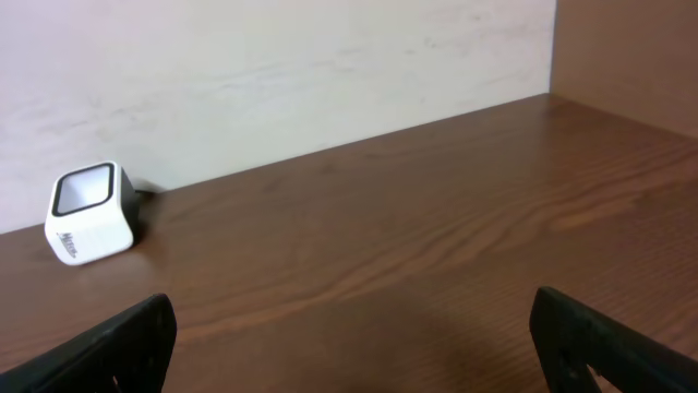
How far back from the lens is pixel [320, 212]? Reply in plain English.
Around 464 mm.
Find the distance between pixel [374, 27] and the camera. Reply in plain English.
Somewhere near 557 mm.
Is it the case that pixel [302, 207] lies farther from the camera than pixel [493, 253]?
Yes
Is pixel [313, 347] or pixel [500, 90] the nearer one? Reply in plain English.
Pixel [313, 347].
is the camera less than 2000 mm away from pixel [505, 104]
Yes
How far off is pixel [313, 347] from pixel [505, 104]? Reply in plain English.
Straight line: 597 mm.
